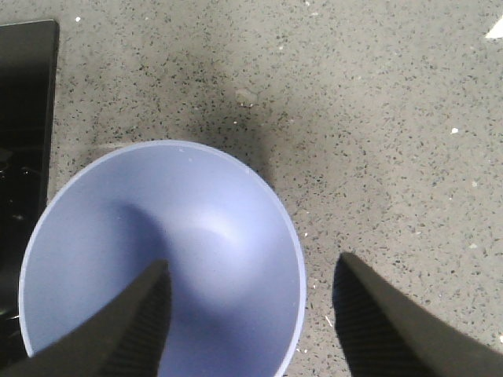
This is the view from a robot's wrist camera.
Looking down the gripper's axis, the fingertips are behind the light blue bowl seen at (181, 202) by 140mm.
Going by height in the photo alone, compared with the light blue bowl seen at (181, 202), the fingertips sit lower.
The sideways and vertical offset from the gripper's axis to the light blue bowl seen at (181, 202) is 48mm left and 34mm down.
